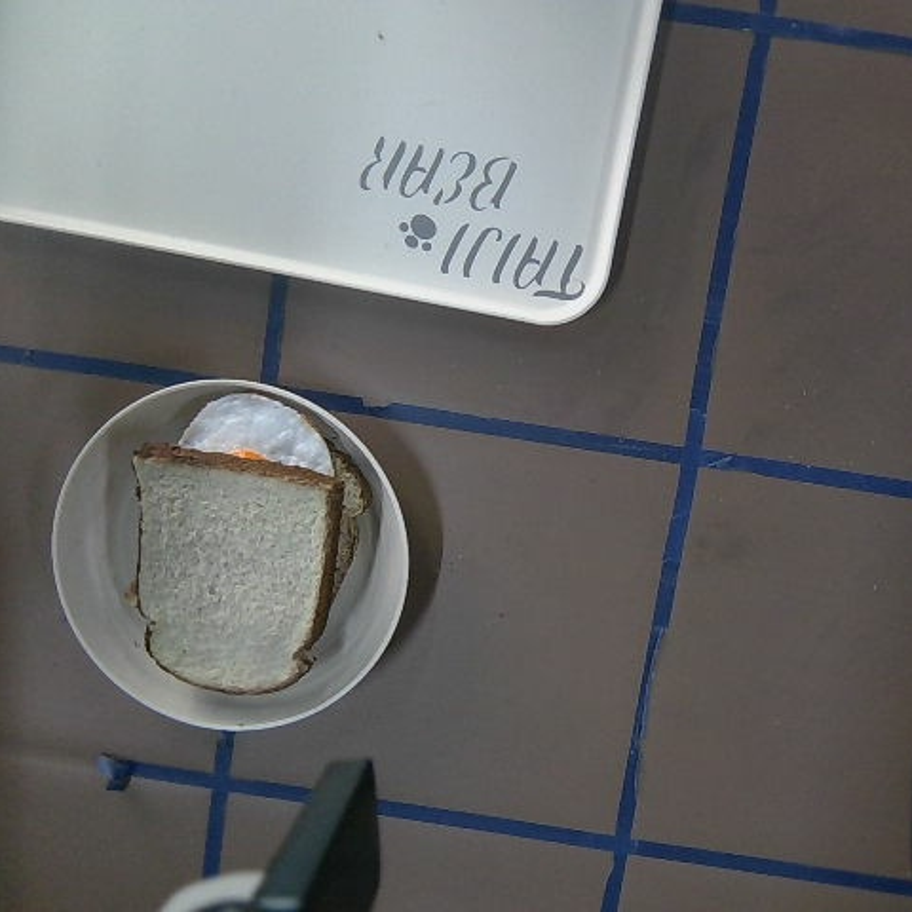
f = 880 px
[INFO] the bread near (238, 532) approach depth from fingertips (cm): 30.9
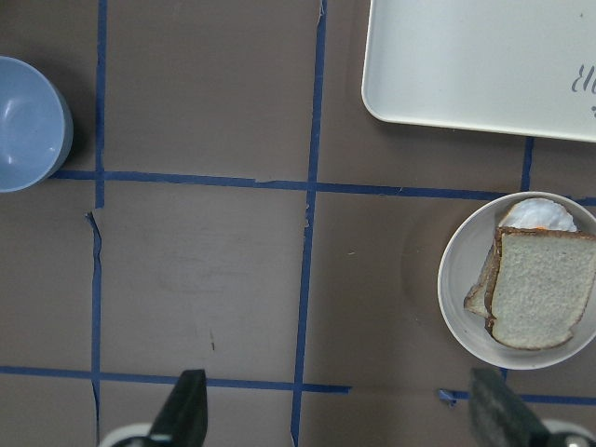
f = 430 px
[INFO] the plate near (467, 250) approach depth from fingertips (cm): 33.1
